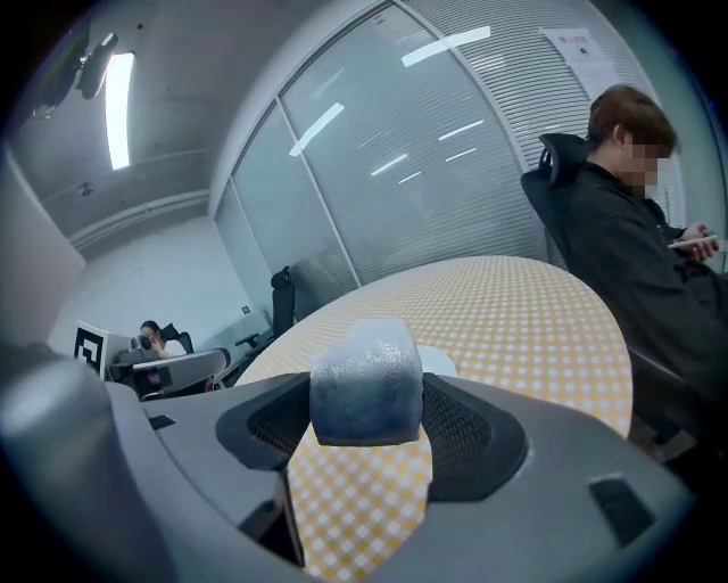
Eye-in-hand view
- Camera-to-point at (x=333, y=162) range?
A. 1.963 m
B. 0.899 m
- B. 0.899 m
- Tell me the distance from the camera to the small pale grey-white block near (x=366, y=382).
A. 0.080 m
B. 0.047 m
- A. 0.080 m
- what depth is the point at (x=342, y=205) at
A. 1.005 m
B. 0.458 m
C. 2.205 m
D. 4.836 m
- A. 1.005 m
- Depth of the point at (x=514, y=288) from the viewer?
A. 0.118 m
B. 0.191 m
C. 0.072 m
D. 0.310 m
- D. 0.310 m
- need distance the point at (x=333, y=162) to the small pale grey-white block near (x=366, y=382)
A. 1.848 m
B. 1.179 m
- B. 1.179 m
- Measure how much further back the point at (x=420, y=333) is relative to the point at (x=387, y=339).
A. 0.242 m
B. 0.150 m
- A. 0.242 m
- At what distance from the camera does the point at (x=415, y=251) appear?
A. 0.915 m
B. 2.769 m
C. 1.592 m
D. 4.815 m
- A. 0.915 m
- More than 0.1 m between the camera and the point at (x=278, y=403)?
A. Yes
B. No
- B. No
